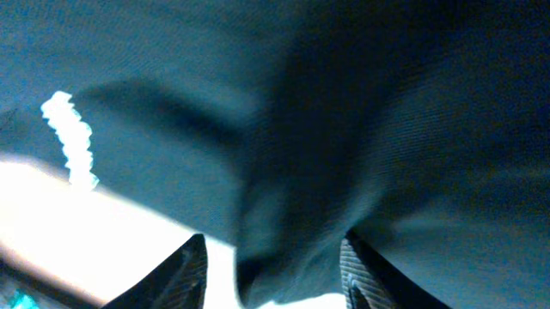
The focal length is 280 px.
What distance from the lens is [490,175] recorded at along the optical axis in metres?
0.087

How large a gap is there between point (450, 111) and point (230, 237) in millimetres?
108

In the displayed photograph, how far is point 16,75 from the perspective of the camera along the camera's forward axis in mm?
129

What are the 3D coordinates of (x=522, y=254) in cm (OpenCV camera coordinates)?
(8.7, 3.5, 9.6)

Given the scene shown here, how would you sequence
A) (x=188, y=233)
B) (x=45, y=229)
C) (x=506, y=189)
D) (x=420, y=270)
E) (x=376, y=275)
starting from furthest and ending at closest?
(x=45, y=229) → (x=188, y=233) → (x=420, y=270) → (x=506, y=189) → (x=376, y=275)

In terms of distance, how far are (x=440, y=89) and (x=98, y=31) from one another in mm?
119

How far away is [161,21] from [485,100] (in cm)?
10.3

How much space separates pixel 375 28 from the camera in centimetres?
7.6

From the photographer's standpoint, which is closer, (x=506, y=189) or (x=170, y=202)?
(x=506, y=189)

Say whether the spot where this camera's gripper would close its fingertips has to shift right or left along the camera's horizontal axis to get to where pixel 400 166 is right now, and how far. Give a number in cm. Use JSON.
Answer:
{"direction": "right", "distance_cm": 4.4}

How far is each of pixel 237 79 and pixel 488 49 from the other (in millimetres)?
72

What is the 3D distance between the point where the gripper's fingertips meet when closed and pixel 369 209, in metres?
0.042

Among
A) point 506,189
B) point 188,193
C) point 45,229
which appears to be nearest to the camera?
point 506,189

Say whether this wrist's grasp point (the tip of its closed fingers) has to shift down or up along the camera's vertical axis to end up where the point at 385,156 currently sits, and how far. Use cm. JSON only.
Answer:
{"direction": "up", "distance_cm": 3.4}

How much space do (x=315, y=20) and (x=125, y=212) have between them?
158mm

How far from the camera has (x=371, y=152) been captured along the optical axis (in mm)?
95

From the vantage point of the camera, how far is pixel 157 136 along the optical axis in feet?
0.400

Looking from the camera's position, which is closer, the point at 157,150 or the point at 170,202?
the point at 157,150

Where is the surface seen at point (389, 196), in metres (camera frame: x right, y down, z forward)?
(0.043, 0.016, 0.102)

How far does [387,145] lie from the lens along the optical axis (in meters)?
0.092

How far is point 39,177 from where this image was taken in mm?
190

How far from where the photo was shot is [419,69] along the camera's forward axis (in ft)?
0.258

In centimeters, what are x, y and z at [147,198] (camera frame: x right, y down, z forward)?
(-6.9, 2.5, 15.3)

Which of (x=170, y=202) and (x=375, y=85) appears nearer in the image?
(x=375, y=85)

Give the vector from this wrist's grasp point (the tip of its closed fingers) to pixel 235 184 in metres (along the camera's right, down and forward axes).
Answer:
(-0.015, -0.021, 0.025)

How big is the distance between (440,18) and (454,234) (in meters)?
0.076

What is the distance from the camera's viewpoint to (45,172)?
181mm
